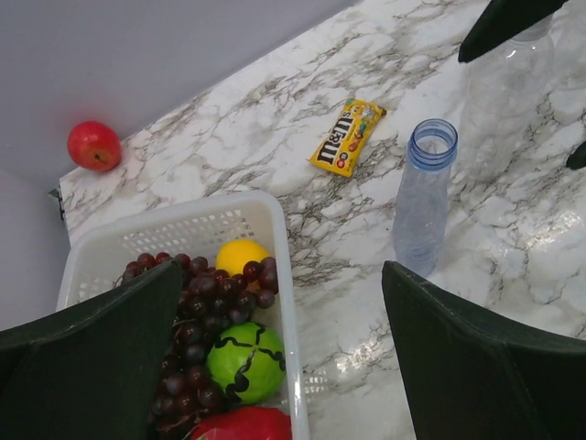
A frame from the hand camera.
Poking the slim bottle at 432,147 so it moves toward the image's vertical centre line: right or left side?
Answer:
Right.
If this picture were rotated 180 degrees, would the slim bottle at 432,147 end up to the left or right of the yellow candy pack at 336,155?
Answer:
Left.
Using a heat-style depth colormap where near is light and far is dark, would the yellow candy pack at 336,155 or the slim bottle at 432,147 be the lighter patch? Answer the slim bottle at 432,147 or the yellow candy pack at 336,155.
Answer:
The slim bottle.
